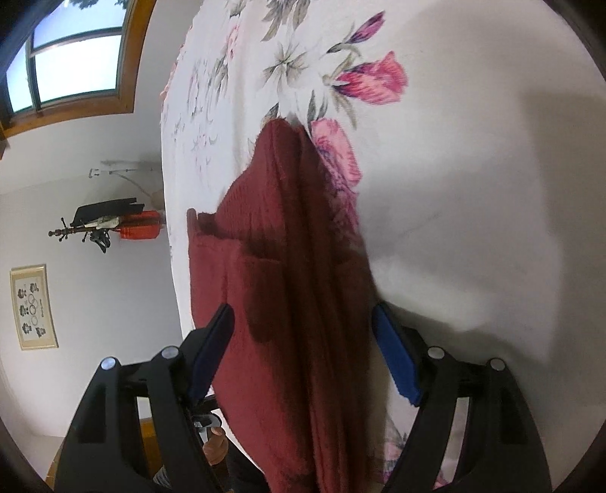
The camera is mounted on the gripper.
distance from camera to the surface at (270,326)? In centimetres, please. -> around 9.9 centimetres
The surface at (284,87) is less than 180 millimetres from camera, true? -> yep
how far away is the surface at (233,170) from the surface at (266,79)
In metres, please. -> around 0.104 metres
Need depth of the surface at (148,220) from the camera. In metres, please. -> around 1.938 metres
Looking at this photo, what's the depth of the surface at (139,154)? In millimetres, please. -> around 1943 millimetres
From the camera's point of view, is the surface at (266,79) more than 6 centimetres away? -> yep
